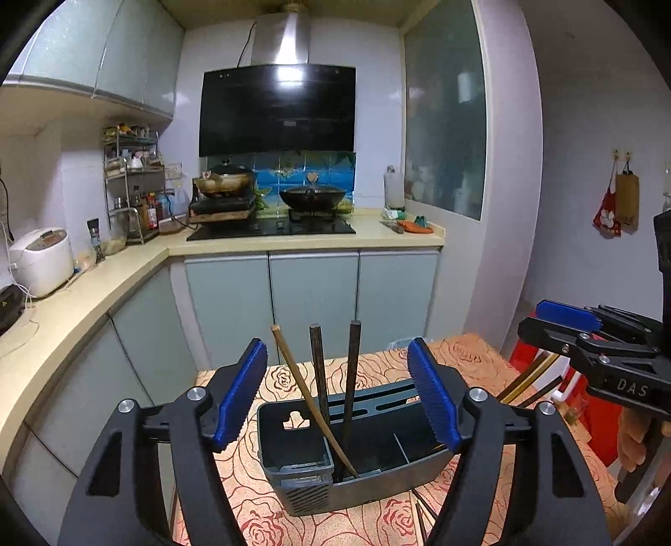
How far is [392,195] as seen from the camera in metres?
1.437

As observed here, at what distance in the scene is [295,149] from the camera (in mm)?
1234

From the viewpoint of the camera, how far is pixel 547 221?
5.278 ft

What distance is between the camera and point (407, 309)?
1201 mm

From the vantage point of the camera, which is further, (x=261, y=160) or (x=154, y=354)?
(x=261, y=160)

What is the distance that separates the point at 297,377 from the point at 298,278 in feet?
2.935

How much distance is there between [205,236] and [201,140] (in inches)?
22.83

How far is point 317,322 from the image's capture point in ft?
3.760

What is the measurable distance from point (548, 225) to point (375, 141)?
1618mm

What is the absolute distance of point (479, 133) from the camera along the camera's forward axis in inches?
28.80

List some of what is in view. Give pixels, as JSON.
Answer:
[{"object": "grey utensil holder", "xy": [361, 468]}, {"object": "rose cloth", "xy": [294, 378]}]

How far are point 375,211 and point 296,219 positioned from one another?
537mm

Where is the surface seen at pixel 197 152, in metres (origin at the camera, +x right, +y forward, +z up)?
(-0.803, 1.227, 0.740)

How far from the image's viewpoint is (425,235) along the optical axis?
109.6 centimetres

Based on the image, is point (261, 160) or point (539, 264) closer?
point (261, 160)

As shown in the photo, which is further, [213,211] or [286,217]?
[286,217]

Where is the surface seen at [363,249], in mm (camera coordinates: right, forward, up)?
(117, 1046, 121)

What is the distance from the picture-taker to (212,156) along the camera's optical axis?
116.1 centimetres
